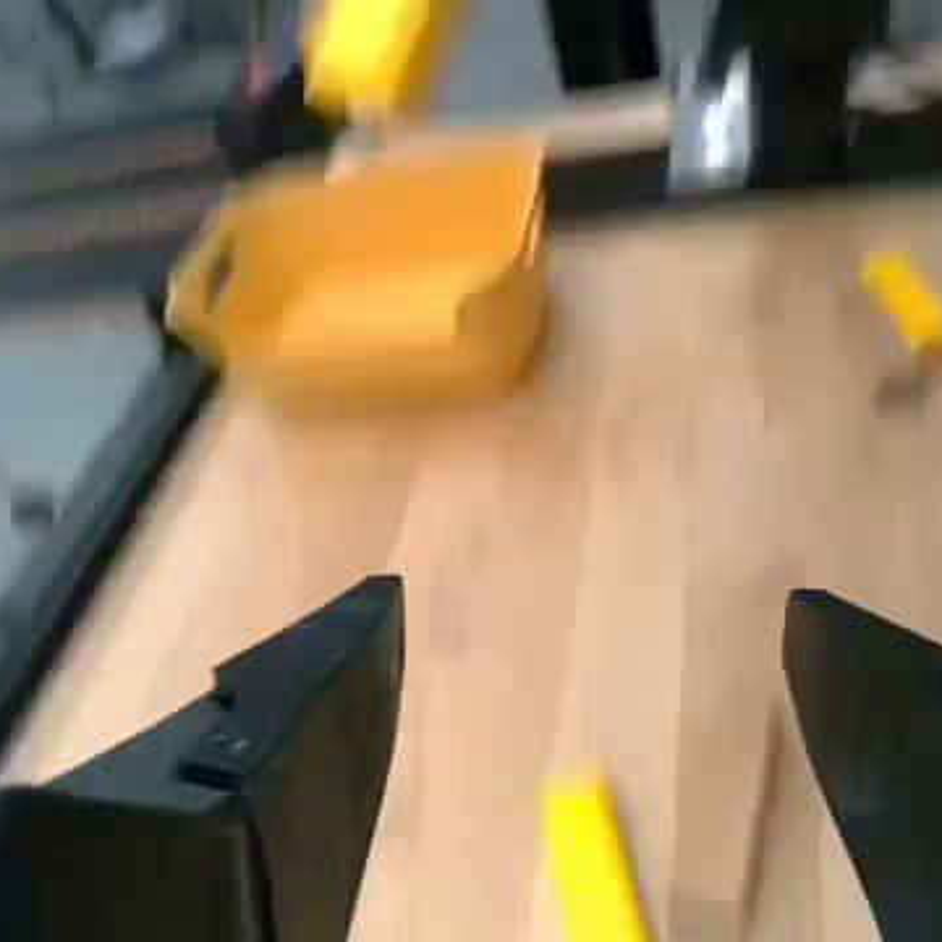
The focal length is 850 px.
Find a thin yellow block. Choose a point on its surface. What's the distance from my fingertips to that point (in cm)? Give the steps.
Where the fingertips would meet: pixel (619, 627), depth ≈ 11.0 cm
Thin yellow block: pixel (582, 833), depth ≈ 28.4 cm
Ahead = object depth - fingertip depth = 28.4 - 11.0 = 17.4 cm
Right of the fingertips ≈ 0.4 cm
Down from the fingertips ≈ 10.0 cm
Total distance = sqrt(ahead^2 + right^2 + down^2) = sqrt(17.4^2 + 0.4^2 + 10.0^2) = 20.1 cm
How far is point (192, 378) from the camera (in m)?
0.527
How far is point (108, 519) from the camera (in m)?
0.452
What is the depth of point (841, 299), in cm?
46.0
